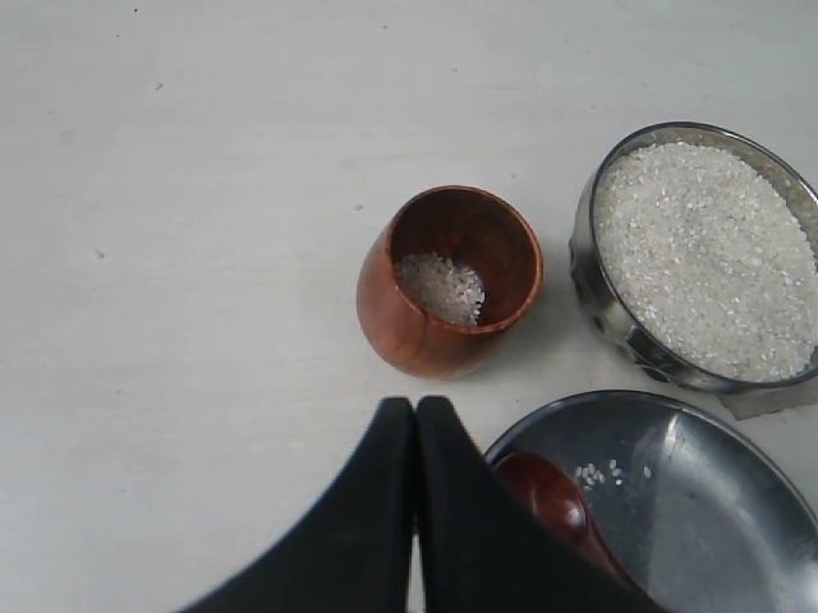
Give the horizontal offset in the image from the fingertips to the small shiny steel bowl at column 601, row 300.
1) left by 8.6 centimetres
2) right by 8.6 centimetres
2) right by 8.6 centimetres
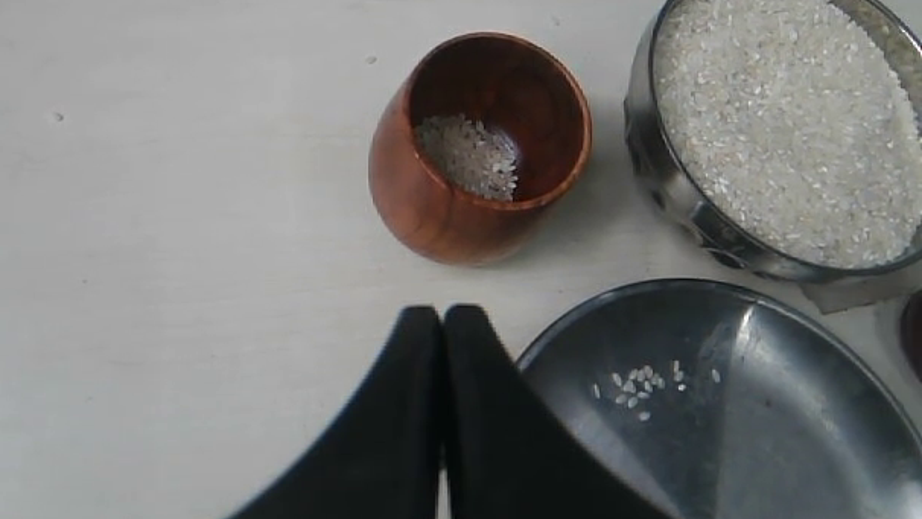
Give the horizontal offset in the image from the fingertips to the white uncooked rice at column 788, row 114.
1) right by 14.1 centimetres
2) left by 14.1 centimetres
1) right by 14.1 centimetres
